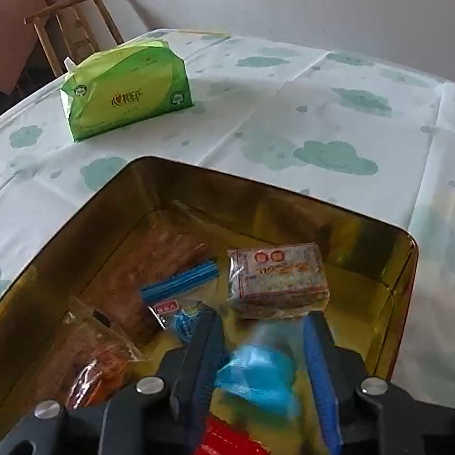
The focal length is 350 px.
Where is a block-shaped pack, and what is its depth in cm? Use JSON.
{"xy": [279, 279], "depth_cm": 17.5}
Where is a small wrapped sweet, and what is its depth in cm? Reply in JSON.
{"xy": [259, 376], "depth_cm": 13.1}
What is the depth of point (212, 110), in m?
0.343
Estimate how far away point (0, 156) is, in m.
0.322
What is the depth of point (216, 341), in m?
0.109
